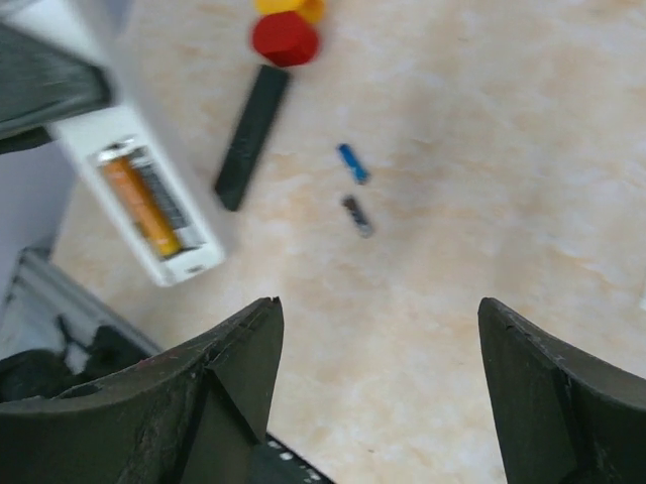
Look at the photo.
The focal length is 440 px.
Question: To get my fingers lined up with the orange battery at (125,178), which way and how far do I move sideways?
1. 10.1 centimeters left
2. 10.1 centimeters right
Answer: 1

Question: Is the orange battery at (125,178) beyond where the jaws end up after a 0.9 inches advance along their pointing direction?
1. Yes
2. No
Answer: 1

